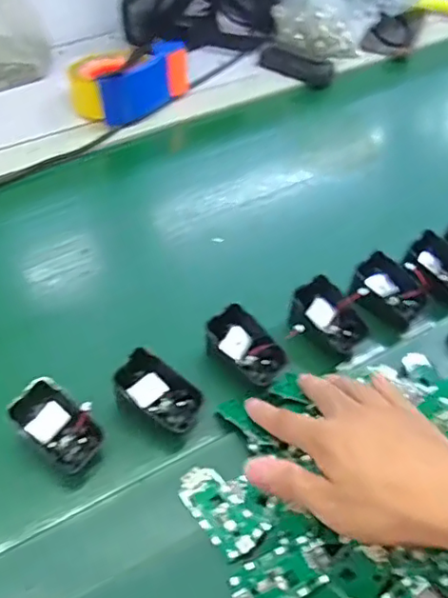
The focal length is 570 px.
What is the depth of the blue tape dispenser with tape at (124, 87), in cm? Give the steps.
Edges: (71, 99), (189, 75)
True span ≈ 15.9 cm
Span in the image = √((189 - 71)² + (99 - 75)²) = 120 px
Distance = focal length × true span / span in the image = 570 × 15.9 / 120 = 75.5 cm
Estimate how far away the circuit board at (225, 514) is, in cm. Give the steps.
Edges: (189, 470), (261, 542)
True span ≈ 7.1 cm
Span in the image = √((261 - 189)² + (542 - 470)²) = 102 px
Distance = focal length × true span / span in the image = 570 × 7.1 / 102 = 39.7 cm
